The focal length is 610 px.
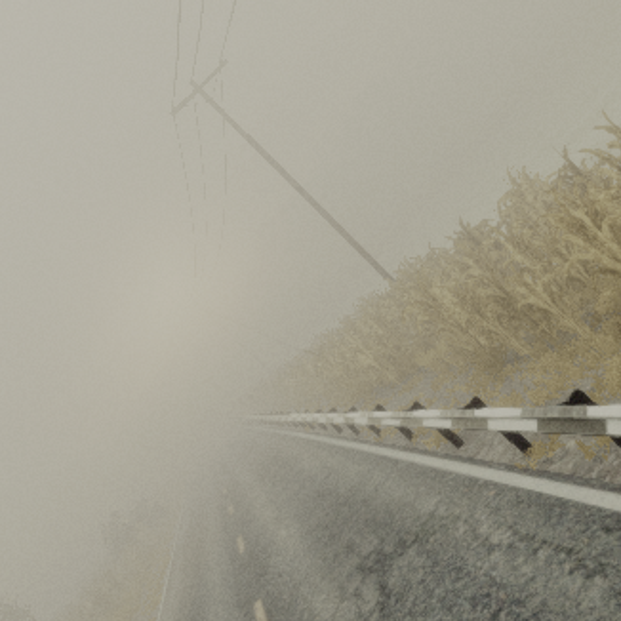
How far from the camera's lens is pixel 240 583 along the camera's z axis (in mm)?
12566

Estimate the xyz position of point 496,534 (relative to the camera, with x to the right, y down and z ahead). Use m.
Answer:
(1.82, 2.29, 6.50)

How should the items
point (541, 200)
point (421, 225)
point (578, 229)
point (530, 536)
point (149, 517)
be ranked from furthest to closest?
1. point (421, 225)
2. point (149, 517)
3. point (541, 200)
4. point (578, 229)
5. point (530, 536)

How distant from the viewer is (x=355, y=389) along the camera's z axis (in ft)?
58.7

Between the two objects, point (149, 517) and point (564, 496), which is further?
point (149, 517)

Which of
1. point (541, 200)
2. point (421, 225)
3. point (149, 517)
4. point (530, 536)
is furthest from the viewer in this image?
point (421, 225)

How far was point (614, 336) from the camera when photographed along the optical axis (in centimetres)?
829

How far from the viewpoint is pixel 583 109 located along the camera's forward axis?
108ft

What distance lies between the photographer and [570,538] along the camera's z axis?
5566 millimetres

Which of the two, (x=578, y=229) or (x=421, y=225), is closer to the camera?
(x=578, y=229)

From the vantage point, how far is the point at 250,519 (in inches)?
671

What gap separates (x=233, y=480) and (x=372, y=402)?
12.2 metres

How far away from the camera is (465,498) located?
25.3ft

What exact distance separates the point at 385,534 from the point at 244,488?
14.6 m

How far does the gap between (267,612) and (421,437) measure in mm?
4070

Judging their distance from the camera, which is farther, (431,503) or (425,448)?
(425,448)

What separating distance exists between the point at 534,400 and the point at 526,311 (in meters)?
1.79

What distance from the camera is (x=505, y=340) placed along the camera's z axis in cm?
1054
